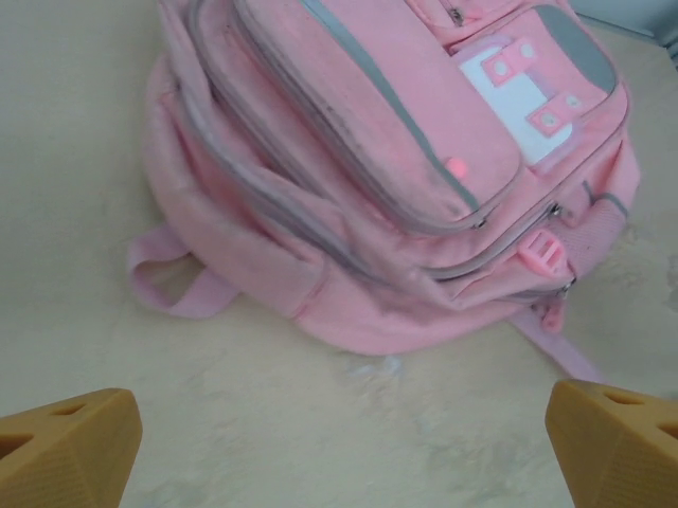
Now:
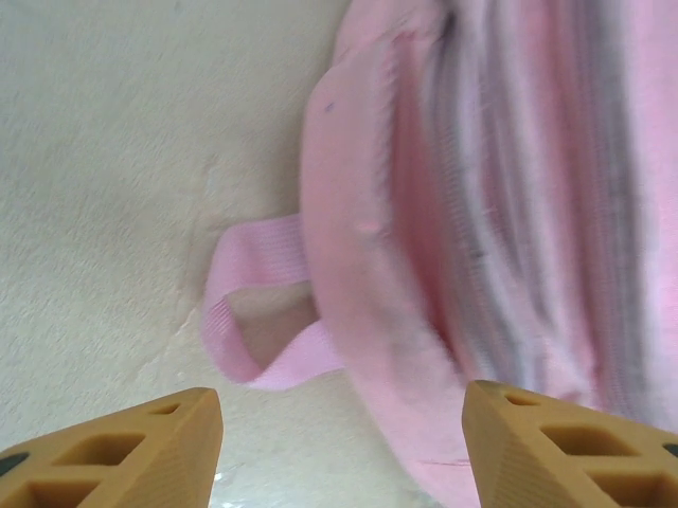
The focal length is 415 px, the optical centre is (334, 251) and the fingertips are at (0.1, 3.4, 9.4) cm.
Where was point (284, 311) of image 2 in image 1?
[183, 271]
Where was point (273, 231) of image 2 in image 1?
[156, 233]
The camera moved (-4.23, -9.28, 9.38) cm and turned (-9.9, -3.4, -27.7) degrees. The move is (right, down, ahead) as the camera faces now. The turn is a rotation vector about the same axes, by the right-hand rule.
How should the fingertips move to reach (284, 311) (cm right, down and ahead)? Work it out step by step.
Same point in image 1: (183, 271)
Lens distortion: small
Corrected for the turn = (183, 271) rotated by (9.9, 3.4, 27.7) degrees = (232, 135)
Shift in y = 135 - 311 = -176 px
Pixels from centre = 135 - 251 = -116 px
Depth = (focal length * move down - pixels from centre * move ahead) / shift = (415 * (-9.28) - (-116) * 9.38) / (-176) = (-3851.2 - (-1088.08)) / (-176) = -2763.12 / (-176) = 15.7 cm
Right of the camera = (x - centre x) * depth / focal length = (284 - 334) * 15.7 / 415 = -1.9 cm
Down from the camera = (y - centre y) * depth / focal length = (311 - 251) * 15.7 / 415 = 2.3 cm
Offset = (right, down, depth) - fingertips = (-1.9, 2.3, 15.7) - (0.1, 3.4, 9.4) = (-2.0, -1.1, 6.3) cm
Between the fingers? no
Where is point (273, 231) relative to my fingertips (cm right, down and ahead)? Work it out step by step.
Same point in image 1: (156, 233)
Lens distortion: small
Corrected for the turn = (156, 233) rotated by (9.9, 3.4, 27.7) degrees = (223, 87)
Shift in y = 87 - 231 = -144 px
Pixels from centre = 87 - 251 = -164 px
Depth = (focal length * move down - pixels from centre * move ahead) / shift = (415 * (-9.28) - (-164) * 9.38) / (-144) = (-3851.2 - (-1538.32)) / (-144) = -2312.88 / (-144) = 16.1 cm
Right of the camera = (x - centre x) * depth / focal length = (273 - 334) * 16.1 / 415 = -2.4 cm
Down from the camera = (y - centre y) * depth / focal length = (231 - 251) * 16.1 / 415 = -0.8 cm
Offset = (right, down, depth) - fingertips = (-2.4, -0.8, 16.1) - (0.1, 3.4, 9.4) = (-2.5, -4.2, 6.7) cm
Between the fingers? no
